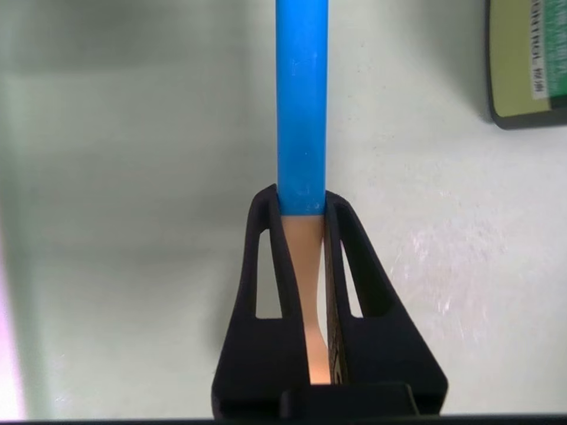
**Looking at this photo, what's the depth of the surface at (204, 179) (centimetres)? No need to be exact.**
~17 centimeters

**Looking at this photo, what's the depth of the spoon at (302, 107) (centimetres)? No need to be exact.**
~12 centimeters

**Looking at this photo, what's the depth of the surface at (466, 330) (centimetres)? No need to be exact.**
~18 centimeters

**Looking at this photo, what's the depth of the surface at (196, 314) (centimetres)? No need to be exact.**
~18 centimeters

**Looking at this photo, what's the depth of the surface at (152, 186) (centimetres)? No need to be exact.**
~17 centimeters

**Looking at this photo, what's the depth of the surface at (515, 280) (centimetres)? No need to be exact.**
~18 centimeters

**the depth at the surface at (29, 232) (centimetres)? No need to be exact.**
~17 centimeters

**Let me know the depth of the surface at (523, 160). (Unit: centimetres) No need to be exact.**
~17 centimeters

